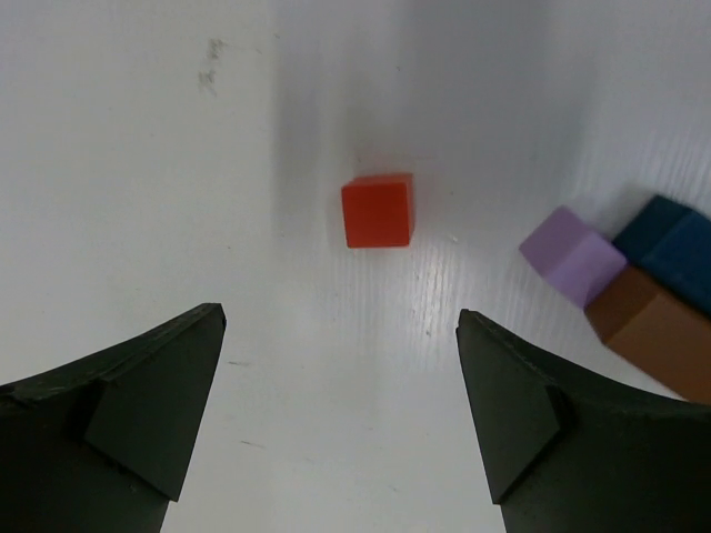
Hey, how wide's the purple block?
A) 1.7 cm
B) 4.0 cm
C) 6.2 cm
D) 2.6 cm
B
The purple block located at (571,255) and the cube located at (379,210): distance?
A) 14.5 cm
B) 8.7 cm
B
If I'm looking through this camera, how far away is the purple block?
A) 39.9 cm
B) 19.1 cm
B
